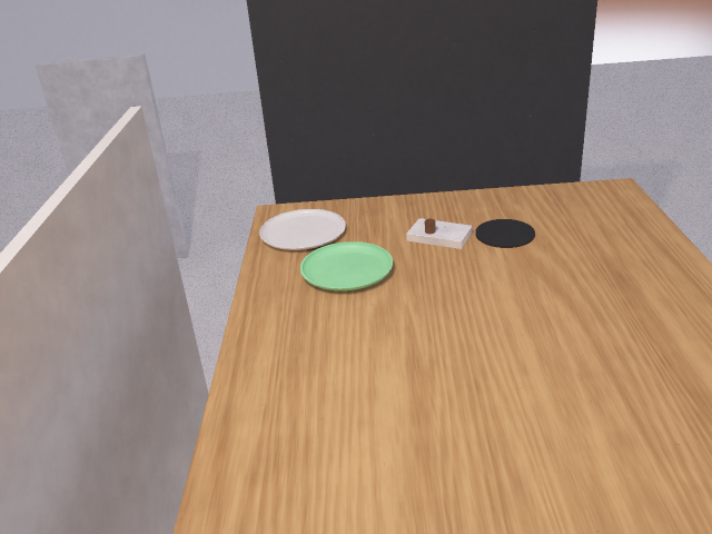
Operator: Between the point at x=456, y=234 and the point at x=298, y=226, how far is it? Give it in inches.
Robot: about 11.2 inches
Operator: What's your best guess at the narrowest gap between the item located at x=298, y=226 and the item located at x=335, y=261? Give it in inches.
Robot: about 0.6 inches
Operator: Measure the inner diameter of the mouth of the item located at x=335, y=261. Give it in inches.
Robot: about 5.4 inches
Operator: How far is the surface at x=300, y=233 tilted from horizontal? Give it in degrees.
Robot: about 0°
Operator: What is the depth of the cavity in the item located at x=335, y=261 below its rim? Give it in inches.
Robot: about 0.4 inches
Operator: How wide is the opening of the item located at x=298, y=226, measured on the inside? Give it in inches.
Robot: about 5.8 inches
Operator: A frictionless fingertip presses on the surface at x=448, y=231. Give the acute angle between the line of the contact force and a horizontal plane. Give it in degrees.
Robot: about 90°
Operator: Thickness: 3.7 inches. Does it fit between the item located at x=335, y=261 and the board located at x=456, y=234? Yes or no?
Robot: no
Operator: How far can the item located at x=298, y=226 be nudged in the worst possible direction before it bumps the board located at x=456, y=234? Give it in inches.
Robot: about 4.4 inches
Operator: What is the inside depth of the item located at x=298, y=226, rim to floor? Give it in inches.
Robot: about 0.3 inches
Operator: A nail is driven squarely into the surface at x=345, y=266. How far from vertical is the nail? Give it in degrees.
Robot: about 0°
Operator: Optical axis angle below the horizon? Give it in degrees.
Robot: about 30°
